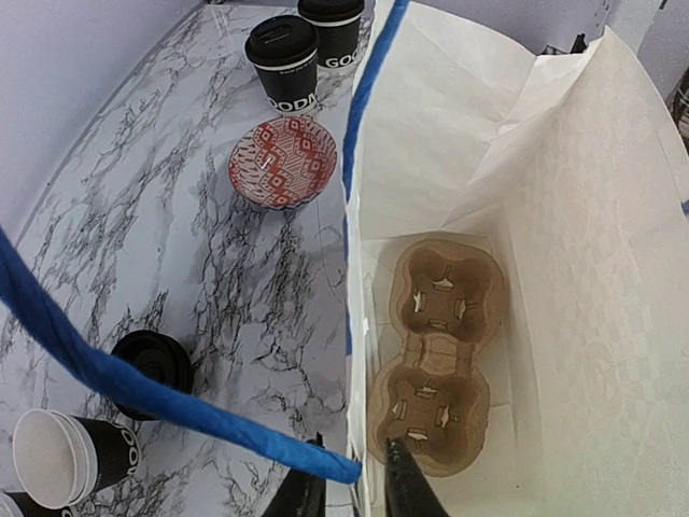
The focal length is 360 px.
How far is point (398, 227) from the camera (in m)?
0.348
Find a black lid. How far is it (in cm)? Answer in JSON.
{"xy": [281, 40], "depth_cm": 35.3}
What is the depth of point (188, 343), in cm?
35.7
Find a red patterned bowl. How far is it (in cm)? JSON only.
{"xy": [283, 161], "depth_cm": 41.7}
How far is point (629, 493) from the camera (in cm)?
14.9
